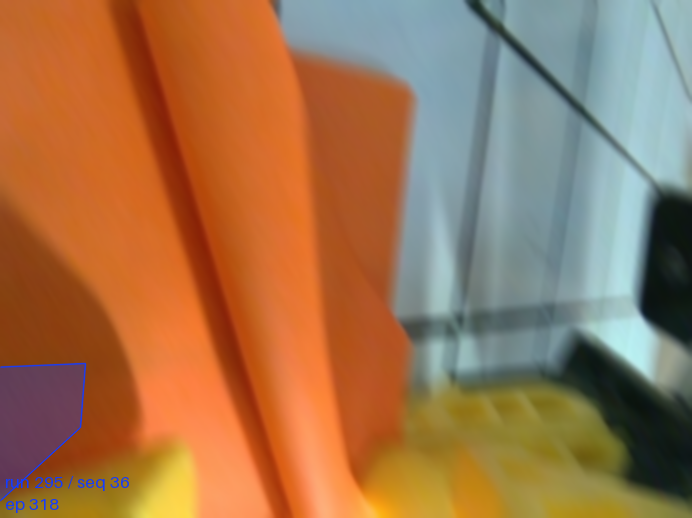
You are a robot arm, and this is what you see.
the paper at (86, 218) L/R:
left
